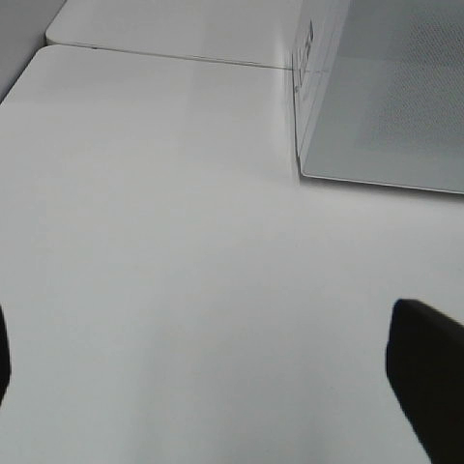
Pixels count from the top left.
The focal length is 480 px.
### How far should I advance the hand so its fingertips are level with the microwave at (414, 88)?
About 10.7 inches

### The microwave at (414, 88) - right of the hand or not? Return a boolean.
True

